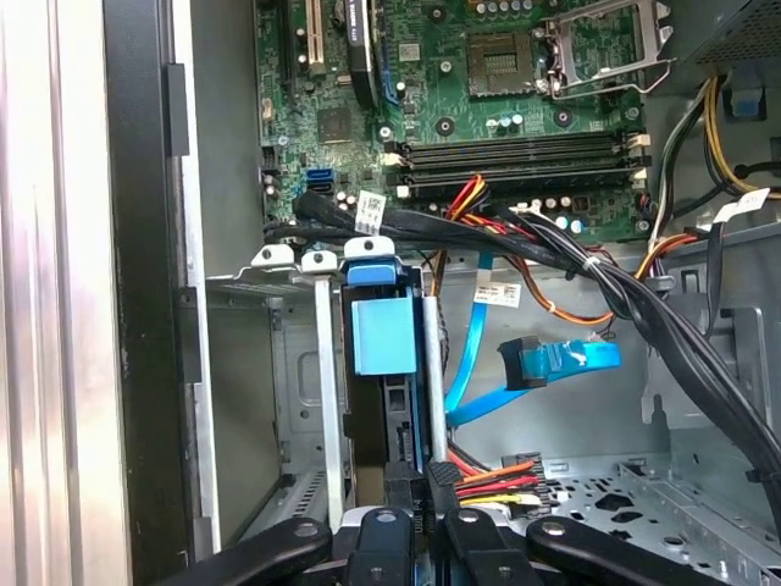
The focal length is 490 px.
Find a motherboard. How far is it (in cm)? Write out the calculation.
Position in the image: (394, 98)
Endpoints: (260, 120), (642, 120)
Size in pixels = 642 - 260 = 382 px
Physical size ≈ 24.5 cm
Distance from the camera = focal length × physical size / size in pixels = 490 × 24.5 / 382 = 31.4 cm
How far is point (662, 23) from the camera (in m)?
0.282
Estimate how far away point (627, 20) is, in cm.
30.2
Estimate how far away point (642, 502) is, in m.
0.264
